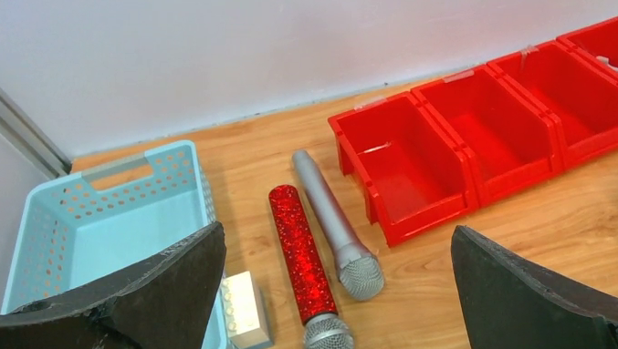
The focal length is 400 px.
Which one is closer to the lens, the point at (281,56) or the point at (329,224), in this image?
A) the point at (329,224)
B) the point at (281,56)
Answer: A
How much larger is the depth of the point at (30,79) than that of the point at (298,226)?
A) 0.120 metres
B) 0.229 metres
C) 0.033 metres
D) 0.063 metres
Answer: A
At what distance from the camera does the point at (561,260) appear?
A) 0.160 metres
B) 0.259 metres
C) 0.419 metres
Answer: C
